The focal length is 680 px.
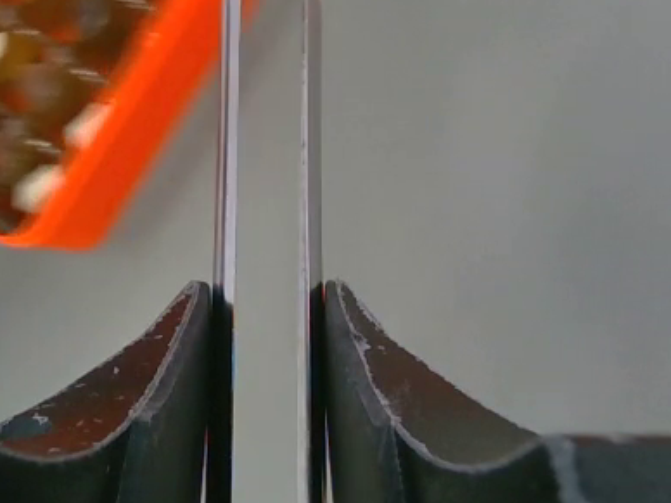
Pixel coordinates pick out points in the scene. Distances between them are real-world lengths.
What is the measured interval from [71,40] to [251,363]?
195 millimetres

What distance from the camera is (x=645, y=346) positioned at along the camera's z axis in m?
0.296

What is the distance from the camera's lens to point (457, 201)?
318 millimetres

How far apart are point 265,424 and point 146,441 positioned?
0.269 metres

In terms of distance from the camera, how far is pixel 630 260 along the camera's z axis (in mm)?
300

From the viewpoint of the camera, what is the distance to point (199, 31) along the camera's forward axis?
32.3cm

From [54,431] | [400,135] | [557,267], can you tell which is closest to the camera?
[54,431]

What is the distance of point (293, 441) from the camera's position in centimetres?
32.8

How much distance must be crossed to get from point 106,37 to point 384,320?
0.662 feet

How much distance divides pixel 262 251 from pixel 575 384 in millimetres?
154

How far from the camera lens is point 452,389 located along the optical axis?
94 millimetres

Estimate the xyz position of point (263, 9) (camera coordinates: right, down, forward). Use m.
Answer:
(-0.038, -0.127, 0.346)

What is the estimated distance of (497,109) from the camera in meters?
0.316

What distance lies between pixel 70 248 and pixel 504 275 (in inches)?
8.49

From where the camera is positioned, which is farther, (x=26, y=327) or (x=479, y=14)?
(x=26, y=327)

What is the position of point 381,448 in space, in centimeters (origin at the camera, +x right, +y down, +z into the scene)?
(0.4, 1.9, 6.9)

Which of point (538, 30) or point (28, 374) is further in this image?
point (28, 374)

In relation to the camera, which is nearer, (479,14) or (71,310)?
(479,14)

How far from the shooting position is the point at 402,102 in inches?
12.90

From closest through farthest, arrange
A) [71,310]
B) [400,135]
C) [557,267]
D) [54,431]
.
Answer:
1. [54,431]
2. [557,267]
3. [400,135]
4. [71,310]

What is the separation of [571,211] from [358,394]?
24.2 cm

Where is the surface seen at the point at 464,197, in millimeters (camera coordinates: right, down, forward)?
(59, -25, 318)

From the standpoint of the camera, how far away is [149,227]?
0.356 metres
